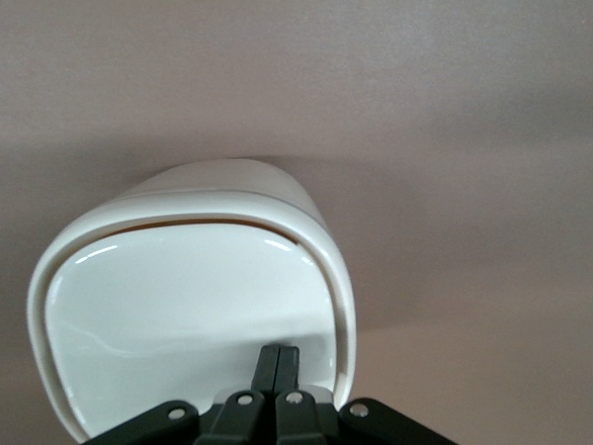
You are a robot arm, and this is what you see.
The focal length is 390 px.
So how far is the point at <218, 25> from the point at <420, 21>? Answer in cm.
12.8
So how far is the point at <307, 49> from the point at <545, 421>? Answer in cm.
39.3
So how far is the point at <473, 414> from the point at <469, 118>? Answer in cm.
26.6
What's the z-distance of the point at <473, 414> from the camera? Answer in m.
0.350
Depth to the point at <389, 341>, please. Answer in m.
0.320
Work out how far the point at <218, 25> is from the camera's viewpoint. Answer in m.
0.240
